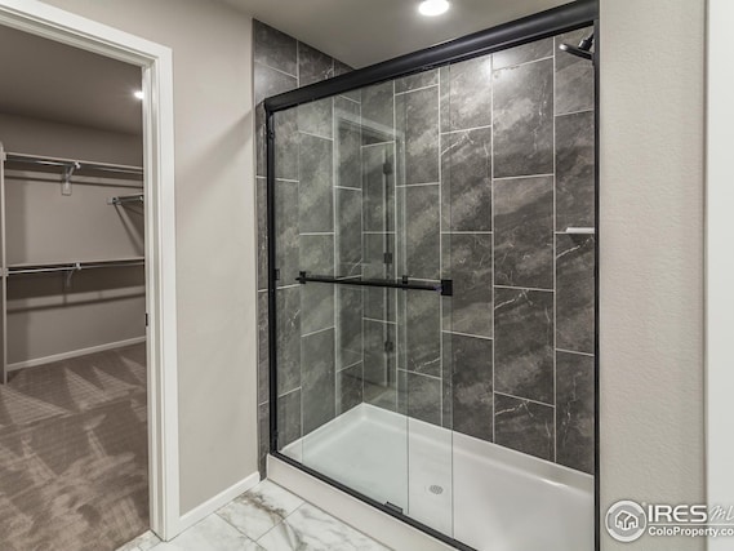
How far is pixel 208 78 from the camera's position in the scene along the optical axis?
1.94m

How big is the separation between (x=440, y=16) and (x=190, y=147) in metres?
1.46

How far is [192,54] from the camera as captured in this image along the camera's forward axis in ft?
6.13

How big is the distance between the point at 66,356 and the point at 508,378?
15.1 ft

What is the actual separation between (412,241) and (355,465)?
45.8 inches

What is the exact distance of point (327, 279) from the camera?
2.21 metres

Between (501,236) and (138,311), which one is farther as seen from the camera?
(138,311)

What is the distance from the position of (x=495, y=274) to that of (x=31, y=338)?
4.60 meters

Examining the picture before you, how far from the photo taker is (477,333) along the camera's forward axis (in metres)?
2.44

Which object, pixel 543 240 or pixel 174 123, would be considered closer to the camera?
pixel 174 123

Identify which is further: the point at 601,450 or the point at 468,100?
the point at 468,100

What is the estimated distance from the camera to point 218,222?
6.60 feet

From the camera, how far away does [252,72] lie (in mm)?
2157

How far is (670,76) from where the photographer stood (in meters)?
0.90

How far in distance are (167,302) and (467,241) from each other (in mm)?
1637

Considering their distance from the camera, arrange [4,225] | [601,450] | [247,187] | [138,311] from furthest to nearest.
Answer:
1. [138,311]
2. [4,225]
3. [247,187]
4. [601,450]

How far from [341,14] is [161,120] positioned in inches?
42.5

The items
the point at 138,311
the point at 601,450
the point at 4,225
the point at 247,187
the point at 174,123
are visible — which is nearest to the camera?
the point at 601,450

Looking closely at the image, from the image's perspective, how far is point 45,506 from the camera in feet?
6.57

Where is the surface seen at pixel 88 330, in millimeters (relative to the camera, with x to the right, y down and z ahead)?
(-3187, 634, 4586)

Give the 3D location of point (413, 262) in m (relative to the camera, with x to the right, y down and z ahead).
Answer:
(0.20, -0.06, 1.83)

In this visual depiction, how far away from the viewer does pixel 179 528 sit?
1858 millimetres

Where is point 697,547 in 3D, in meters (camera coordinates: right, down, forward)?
(0.67, 0.56, 0.87)
